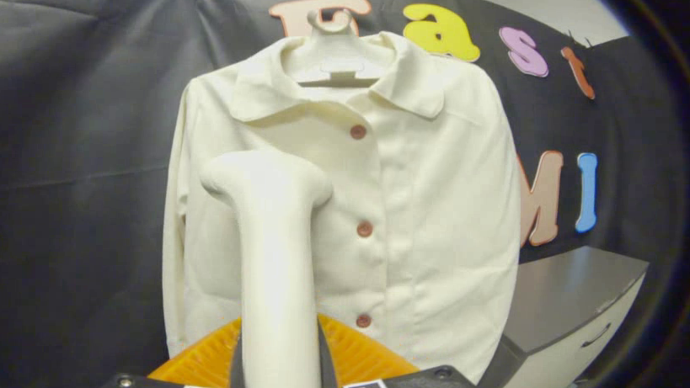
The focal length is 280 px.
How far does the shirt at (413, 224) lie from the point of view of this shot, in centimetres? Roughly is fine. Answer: 25 centimetres
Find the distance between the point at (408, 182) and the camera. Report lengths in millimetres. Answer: 252 millimetres
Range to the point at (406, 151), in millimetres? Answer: 255 millimetres
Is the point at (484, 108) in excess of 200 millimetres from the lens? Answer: Yes
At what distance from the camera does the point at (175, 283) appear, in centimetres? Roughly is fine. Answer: 23 centimetres
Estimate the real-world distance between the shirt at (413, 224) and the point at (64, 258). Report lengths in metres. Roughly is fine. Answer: 0.45 metres
